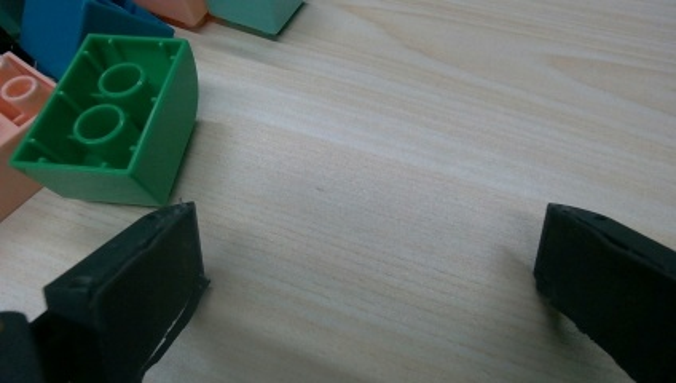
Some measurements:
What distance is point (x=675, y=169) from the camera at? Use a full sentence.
The range from the camera to point (x=675, y=169) is 11 centimetres.
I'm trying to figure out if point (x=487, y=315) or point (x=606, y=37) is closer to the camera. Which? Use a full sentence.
In this photo, of point (x=487, y=315) and point (x=606, y=37), the one closer to the camera is point (x=487, y=315).
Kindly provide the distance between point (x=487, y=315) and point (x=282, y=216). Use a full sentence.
distance from point (x=487, y=315) to point (x=282, y=216) is roughly 6 centimetres
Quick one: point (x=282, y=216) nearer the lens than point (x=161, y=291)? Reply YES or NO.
NO
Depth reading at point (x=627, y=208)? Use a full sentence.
The distance between the lens and point (x=627, y=208) is 11 centimetres.
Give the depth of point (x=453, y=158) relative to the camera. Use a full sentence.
In camera coordinates, point (x=453, y=158) has a depth of 11 centimetres.
